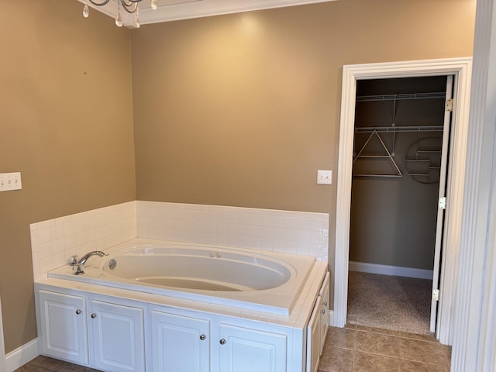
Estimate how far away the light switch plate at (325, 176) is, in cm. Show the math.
Edge pixels: (316, 177), (332, 177)
True span ≈ 13.0 cm
Span in the image = 332 − 316 = 16 px
Focal length ≈ 320 px
Depth = focal length × true span / span in the image = 320 × 13.0 / 16 = 260.0 cm
